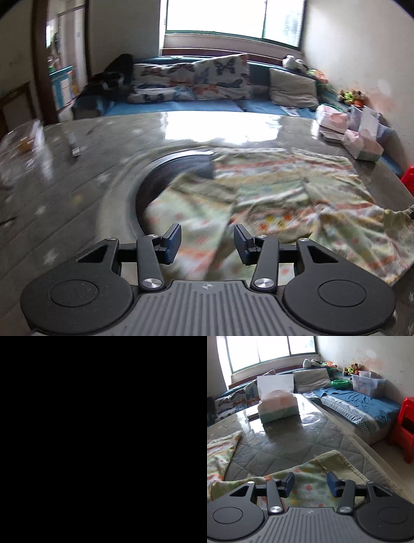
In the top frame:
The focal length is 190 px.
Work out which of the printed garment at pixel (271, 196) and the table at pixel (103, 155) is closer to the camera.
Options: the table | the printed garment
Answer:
the printed garment
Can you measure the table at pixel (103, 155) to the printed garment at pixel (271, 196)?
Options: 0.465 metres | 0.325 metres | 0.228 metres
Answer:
0.325 metres
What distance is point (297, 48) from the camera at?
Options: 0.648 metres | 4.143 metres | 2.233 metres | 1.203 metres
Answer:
2.233 metres
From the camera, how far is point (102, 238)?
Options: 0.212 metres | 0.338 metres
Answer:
0.212 metres
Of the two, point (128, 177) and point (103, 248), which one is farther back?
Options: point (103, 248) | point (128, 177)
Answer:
point (128, 177)
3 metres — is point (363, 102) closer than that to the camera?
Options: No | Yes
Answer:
Yes
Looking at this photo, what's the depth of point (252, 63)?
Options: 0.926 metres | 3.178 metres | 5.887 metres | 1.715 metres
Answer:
1.715 metres
